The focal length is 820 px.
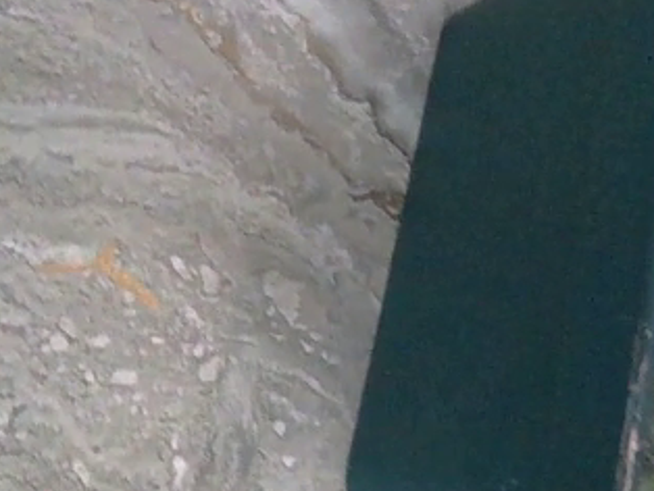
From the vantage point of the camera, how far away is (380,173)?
181 millimetres

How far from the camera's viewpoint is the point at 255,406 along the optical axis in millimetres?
159

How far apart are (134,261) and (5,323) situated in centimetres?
2.4

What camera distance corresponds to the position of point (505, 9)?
172 millimetres

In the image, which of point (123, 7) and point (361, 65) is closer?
point (123, 7)

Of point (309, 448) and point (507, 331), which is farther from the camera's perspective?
point (309, 448)

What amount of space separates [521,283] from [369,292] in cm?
4.7

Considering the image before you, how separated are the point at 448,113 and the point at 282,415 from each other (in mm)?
73

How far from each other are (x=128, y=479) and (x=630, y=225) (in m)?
0.095

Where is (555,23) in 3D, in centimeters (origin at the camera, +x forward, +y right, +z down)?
(15.3, 4.3, -4.1)

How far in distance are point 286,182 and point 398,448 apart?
0.191 feet

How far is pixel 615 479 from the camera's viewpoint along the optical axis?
0.336ft

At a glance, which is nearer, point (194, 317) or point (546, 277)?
point (546, 277)

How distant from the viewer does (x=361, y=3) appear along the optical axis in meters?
0.185

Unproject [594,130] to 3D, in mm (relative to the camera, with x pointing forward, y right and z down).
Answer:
(132, 44, -19)

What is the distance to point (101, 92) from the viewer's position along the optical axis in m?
0.153

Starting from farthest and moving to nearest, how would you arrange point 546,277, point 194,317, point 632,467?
point 194,317 → point 546,277 → point 632,467

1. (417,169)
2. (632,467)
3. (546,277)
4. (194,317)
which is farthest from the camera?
(417,169)

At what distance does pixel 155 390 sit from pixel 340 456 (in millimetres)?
41

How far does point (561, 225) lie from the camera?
131 millimetres

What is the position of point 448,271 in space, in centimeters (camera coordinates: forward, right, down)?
(15.6, 2.4, 0.5)

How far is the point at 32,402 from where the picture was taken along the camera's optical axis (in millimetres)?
139

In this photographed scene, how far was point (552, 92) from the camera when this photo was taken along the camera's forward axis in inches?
5.74
